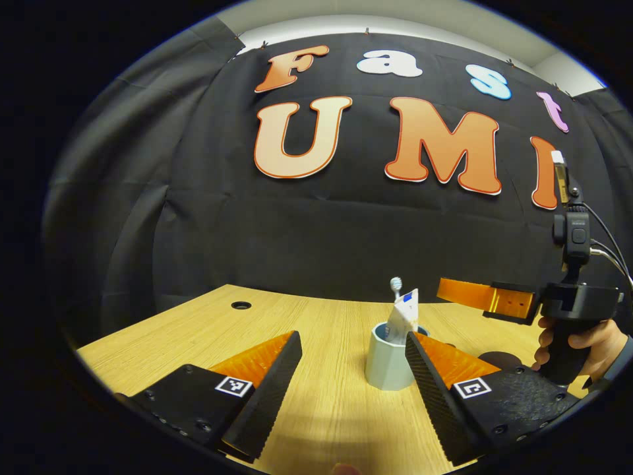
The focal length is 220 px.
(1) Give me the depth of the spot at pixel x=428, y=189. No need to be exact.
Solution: Around 0.53 m
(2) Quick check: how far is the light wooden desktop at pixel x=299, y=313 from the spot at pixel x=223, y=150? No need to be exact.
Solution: Around 0.68 m
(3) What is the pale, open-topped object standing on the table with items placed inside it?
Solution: It is a cup-like container.
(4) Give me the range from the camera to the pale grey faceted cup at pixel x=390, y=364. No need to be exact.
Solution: Around 0.22 m
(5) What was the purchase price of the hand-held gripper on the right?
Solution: The photo cannot show that.
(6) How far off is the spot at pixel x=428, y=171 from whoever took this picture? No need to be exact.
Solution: Around 0.52 m
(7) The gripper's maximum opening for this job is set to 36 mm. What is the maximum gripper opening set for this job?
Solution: 36 mm.
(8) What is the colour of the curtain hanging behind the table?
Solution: Black.
